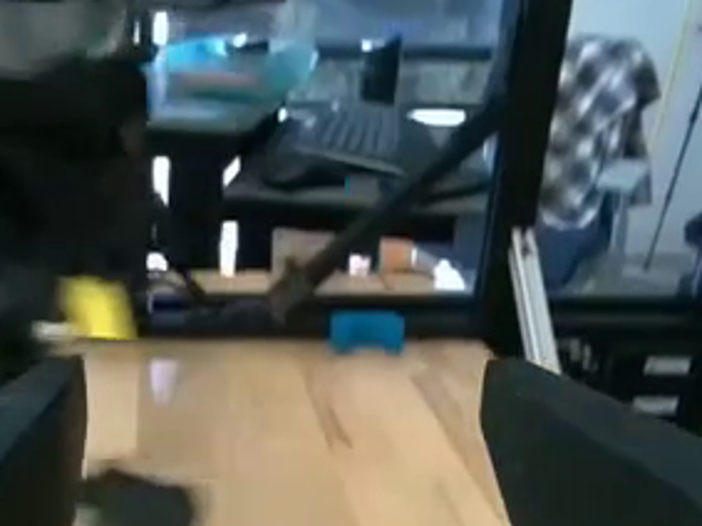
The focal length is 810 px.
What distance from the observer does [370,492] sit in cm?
55.3

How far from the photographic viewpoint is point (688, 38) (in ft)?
11.596

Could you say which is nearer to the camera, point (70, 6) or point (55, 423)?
point (55, 423)

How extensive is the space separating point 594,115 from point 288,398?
88.56 inches

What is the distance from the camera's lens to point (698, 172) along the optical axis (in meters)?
3.706

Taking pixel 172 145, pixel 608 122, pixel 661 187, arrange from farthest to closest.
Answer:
1. pixel 661 187
2. pixel 608 122
3. pixel 172 145

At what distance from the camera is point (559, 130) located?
2.688m

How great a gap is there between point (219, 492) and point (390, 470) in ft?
0.410

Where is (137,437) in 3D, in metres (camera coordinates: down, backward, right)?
(0.130, -0.577, -0.158)

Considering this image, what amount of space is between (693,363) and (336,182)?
462mm

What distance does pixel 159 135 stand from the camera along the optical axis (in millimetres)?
1021

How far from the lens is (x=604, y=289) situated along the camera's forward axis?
92.1 centimetres

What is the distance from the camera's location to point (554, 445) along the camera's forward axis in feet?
0.308

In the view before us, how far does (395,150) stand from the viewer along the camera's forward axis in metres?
1.201

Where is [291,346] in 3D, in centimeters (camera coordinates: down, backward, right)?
(7.7, -74.8, -5.7)

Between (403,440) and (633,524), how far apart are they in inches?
21.79

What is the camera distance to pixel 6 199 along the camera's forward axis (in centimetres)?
23.8

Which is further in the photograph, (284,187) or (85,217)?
(284,187)

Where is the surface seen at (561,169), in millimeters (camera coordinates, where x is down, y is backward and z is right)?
(-293, -2685, 641)

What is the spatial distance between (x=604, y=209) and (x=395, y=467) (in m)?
2.222

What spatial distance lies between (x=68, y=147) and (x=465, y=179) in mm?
843

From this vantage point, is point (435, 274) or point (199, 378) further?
point (435, 274)

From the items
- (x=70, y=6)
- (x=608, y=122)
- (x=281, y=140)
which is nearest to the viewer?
(x=70, y=6)
